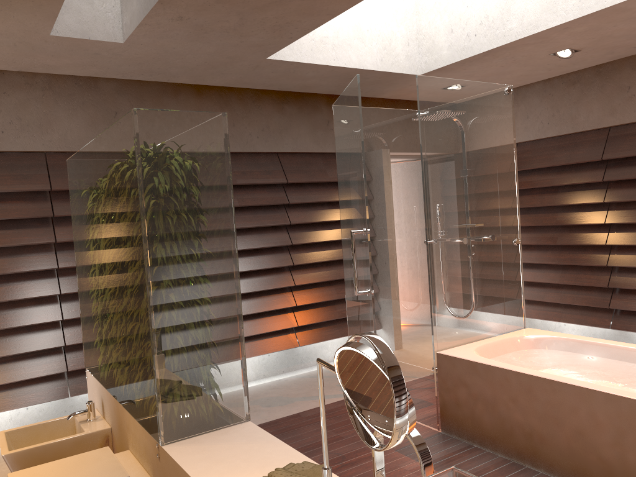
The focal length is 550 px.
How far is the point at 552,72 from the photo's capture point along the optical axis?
4824 millimetres

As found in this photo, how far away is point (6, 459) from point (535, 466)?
2.55 m

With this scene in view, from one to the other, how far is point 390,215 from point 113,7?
7.92 ft

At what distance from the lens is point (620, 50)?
4.26m

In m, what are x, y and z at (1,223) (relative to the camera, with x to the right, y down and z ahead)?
(-2.22, -0.11, 3.87)

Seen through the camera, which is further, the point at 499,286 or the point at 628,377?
the point at 499,286

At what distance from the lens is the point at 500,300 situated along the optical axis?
375 cm

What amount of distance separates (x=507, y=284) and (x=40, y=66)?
3.45 m

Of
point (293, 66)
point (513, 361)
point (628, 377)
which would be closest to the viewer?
point (628, 377)

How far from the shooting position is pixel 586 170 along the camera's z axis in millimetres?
5069

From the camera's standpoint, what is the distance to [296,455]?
5.96 ft

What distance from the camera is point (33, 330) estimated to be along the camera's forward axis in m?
3.96

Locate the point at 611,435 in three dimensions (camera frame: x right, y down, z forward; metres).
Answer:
(1.33, 0.89, 2.50)

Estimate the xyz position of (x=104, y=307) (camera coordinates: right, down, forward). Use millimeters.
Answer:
(-1000, 322, 2581)

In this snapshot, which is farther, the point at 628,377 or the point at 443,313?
the point at 443,313

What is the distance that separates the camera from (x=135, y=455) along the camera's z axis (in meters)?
2.32

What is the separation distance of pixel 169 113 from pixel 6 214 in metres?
2.47

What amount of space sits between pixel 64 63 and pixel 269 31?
1.41 metres

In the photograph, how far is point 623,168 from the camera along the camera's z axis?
15.6 feet

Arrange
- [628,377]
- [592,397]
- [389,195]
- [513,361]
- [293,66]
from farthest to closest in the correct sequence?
[389,195] > [293,66] > [513,361] > [628,377] > [592,397]

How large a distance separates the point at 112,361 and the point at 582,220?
431 centimetres

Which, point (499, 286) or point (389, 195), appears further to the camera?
point (389, 195)

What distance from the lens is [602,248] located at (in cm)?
502
